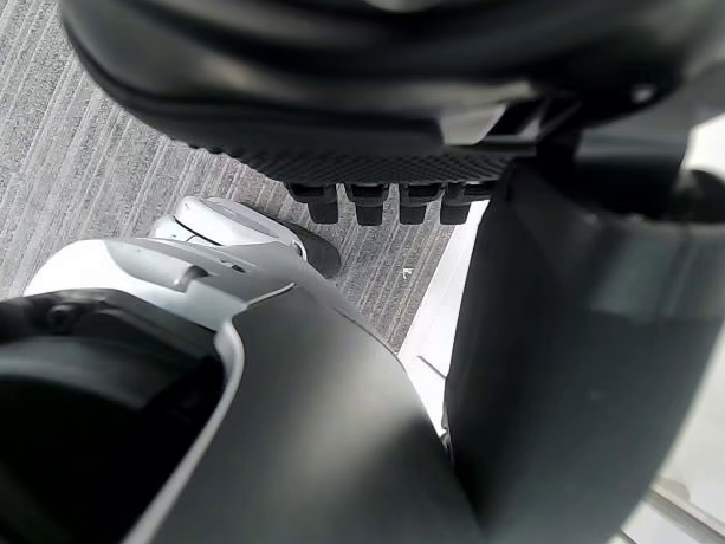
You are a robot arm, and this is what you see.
> Work out which of the spot at [679, 46] and the spot at [371, 131] is closer to the camera. Reply in plain English.
Out of the spot at [679, 46] and the spot at [371, 131], closest to the camera is the spot at [679, 46].
> Given the spot at [21, 267] and the spot at [471, 176], return the one farther from the camera. Reply in plain English.
Of the spot at [21, 267] and the spot at [471, 176], the one farther from the camera is the spot at [21, 267].
> Estimate the distance between the camera and the spot at [364, 422]. Reply in plain English.
In camera coordinates, the spot at [364, 422] has a depth of 6.5 cm.
> I'd like the distance from the camera to the spot at [367, 52]. Reply in plain English.
The z-distance from the camera to the spot at [367, 52] is 5.0 cm.
> How far from the camera would you say the spot at [376, 386] is? Reply in plain English.
The spot at [376, 386] has a depth from the camera of 7.6 cm.
> Between the spot at [364, 422] and the spot at [21, 267], what's the distance? Reply in plain English.
The 3D distance between the spot at [364, 422] and the spot at [21, 267] comes to 71.6 cm.
